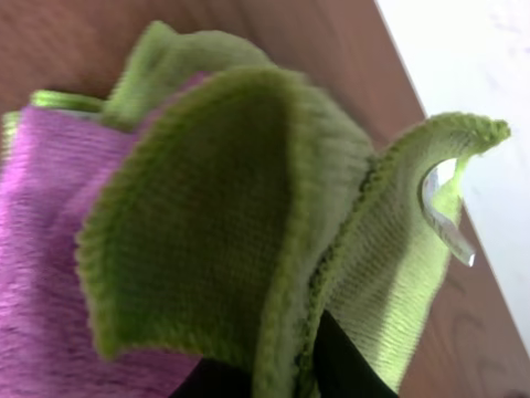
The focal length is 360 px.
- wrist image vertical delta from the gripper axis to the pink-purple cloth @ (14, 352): down: 3 centimetres
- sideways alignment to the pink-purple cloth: left: 9 centimetres
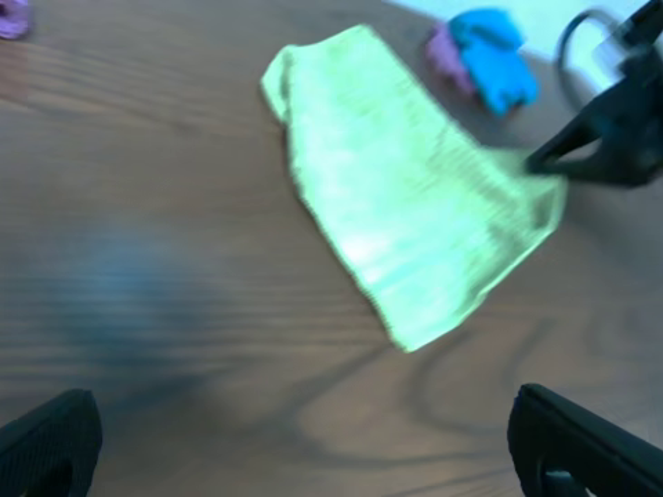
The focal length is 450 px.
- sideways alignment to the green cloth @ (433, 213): right: 12 centimetres
